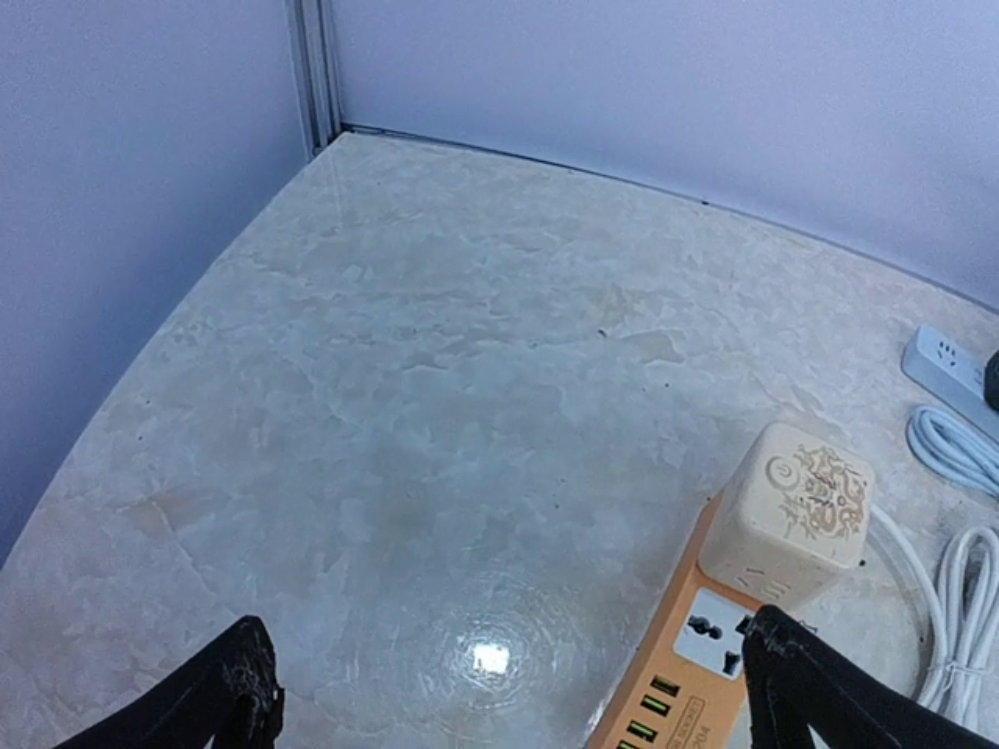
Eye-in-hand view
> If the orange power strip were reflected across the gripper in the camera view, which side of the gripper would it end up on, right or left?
Left.
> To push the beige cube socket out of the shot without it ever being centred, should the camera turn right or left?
Left.
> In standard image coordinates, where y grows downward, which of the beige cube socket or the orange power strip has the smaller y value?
The beige cube socket.
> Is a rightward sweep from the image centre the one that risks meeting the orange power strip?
Yes.
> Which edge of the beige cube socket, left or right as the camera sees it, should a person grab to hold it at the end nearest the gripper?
Left.
